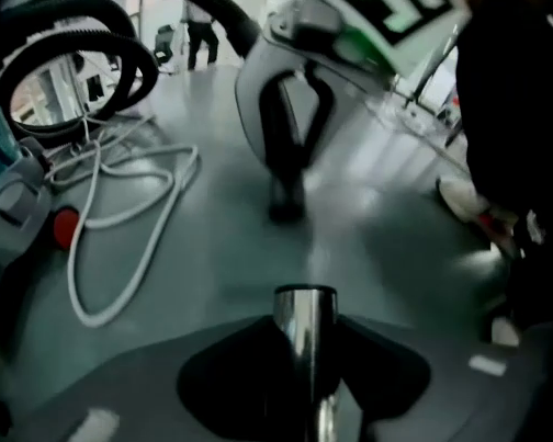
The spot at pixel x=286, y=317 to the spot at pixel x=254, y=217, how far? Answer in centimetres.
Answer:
10.5
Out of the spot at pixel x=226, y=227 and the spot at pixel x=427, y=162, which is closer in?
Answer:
spot at pixel x=226, y=227
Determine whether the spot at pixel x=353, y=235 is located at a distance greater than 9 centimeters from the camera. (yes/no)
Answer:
Yes
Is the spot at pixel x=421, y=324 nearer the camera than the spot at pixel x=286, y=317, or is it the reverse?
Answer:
spot at pixel x=286, y=317
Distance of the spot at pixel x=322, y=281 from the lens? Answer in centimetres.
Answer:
13.3
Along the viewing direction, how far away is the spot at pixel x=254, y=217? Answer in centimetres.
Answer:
16.9
